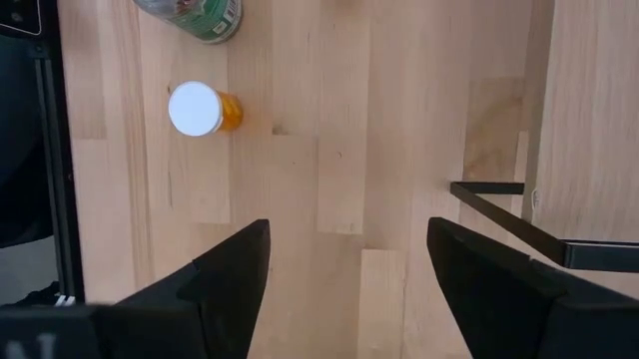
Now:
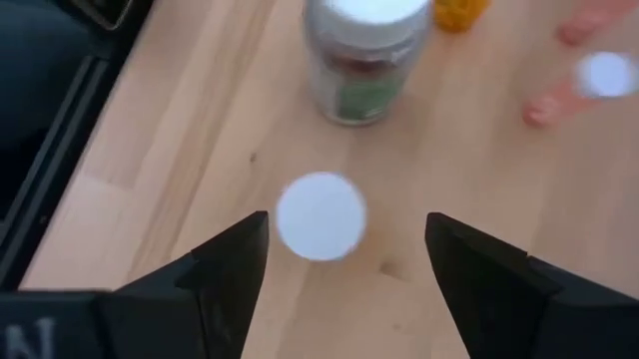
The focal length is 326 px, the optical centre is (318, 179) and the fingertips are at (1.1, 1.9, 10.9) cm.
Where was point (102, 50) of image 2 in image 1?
[41, 51]
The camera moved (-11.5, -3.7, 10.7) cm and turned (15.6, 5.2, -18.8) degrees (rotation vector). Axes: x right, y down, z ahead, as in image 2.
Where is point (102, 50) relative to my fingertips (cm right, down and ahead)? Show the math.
Match in image 1: (41, 51)
Lens distortion: small
Without the rotation = (41, 51) rotated by (-15.6, -5.2, 18.8) degrees = (61, 56)
Disparity in x = 61 − 102 = -41 px
Pixels from centre = 61 − 318 = -257 px
Depth = (focal length × move right − pixels from centre × move ahead) / disparity = (326 × (-11.5) − (-257) × 10.7) / (-41) = (-3749 − (-2749.9)) / (-41) = -999.1 / (-41) = 24.4 cm
Right of the camera ≈ -16.4 cm
Down from the camera ≈ -9.8 cm
From the fingertips = (right, down, depth) − fingertips = (-16.4, -9.8, 24.4) − (1.1, 1.9, 10.9) = (-17.5, -11.7, 13.5) cm
Between the fingers? no
